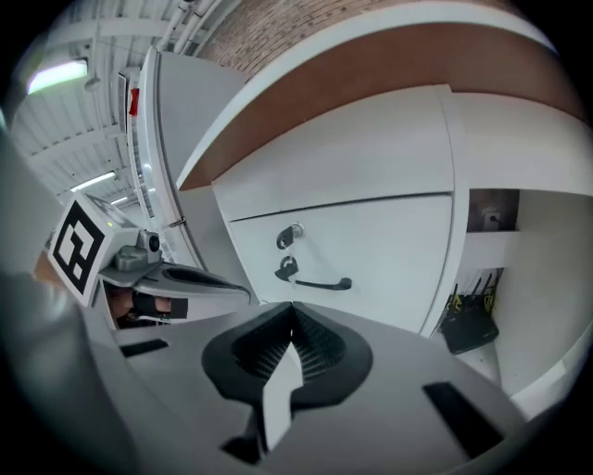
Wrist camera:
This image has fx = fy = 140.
Q: Pixel column 245, row 294 vs pixel column 335, row 262: is the first one farther from the camera?
Options: No | Yes
A: No
Q: Is pixel column 328, row 251 nearer to the camera than pixel column 321, row 119, or the other way round?
Options: pixel column 328, row 251 | pixel column 321, row 119
A: pixel column 321, row 119
Q: Depth-wise, which is further back, pixel column 239, row 245 or pixel column 289, row 222?
Options: pixel column 239, row 245 | pixel column 289, row 222
A: pixel column 239, row 245
Q: Taking depth into account, what's the distance between pixel column 187, row 164 and pixel column 245, row 294?
Options: 16.4 centimetres | 34.8 centimetres
A: 16.4 centimetres
Q: Give the depth of pixel column 187, row 164 relative to the camera.
Options: 28.0 centimetres | 13.4 centimetres | 3.1 centimetres | 6.4 centimetres
A: 13.4 centimetres
Q: In the actual world, pixel column 239, row 245 is how far from pixel column 328, row 251?
Options: 17.5 centimetres | 38.7 centimetres | 26.0 centimetres
A: 17.5 centimetres
